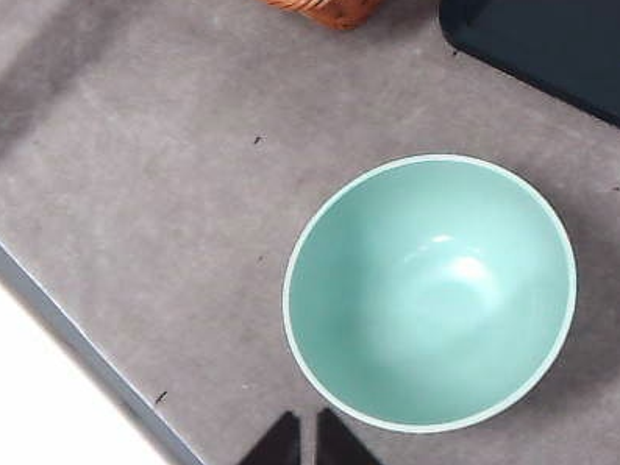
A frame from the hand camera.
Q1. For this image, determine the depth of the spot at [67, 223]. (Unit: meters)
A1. 0.45 metres

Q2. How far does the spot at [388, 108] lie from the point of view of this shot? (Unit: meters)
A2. 0.40 metres

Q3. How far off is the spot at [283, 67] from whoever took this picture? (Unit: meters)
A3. 0.44 metres

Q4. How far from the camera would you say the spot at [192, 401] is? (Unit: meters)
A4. 0.36 metres

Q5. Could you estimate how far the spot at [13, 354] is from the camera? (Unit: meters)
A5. 0.42 metres

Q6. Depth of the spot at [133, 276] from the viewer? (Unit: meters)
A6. 0.41 metres

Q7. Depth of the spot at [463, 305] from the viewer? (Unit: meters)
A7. 0.33 metres

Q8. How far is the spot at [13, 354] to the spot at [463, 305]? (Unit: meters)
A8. 0.27 metres

